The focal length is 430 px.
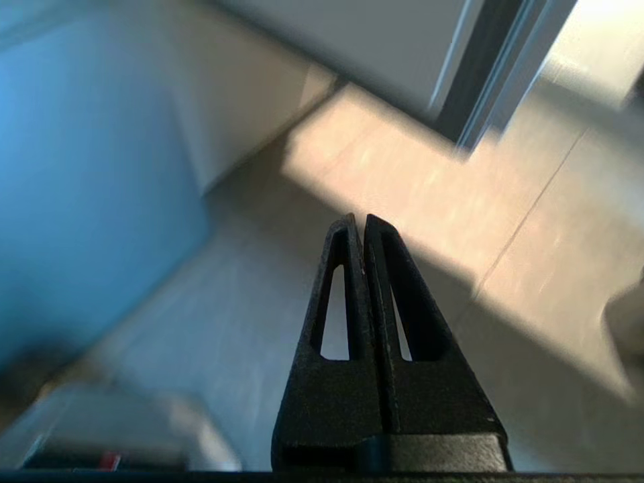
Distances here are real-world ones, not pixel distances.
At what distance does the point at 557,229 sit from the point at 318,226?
2.510 feet

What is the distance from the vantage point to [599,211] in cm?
143.3

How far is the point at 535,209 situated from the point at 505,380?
60.2 cm

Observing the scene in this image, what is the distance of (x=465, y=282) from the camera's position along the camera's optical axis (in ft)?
4.183

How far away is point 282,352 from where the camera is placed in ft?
3.724

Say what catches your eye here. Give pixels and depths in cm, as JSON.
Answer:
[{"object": "floor", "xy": [431, 200], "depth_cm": 145.2}]

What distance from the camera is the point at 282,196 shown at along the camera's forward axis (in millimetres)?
1417

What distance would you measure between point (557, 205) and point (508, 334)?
527 millimetres

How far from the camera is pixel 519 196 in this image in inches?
57.34

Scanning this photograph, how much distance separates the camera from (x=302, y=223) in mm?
1365

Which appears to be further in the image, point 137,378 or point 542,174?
point 542,174

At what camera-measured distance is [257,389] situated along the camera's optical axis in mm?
1081

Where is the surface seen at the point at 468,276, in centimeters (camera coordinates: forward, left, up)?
(128.7, -43.4, -10.3)

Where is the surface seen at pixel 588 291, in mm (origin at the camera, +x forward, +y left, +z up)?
(1272, -786, -148)

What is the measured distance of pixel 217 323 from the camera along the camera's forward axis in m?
1.167

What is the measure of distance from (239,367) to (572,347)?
0.901m
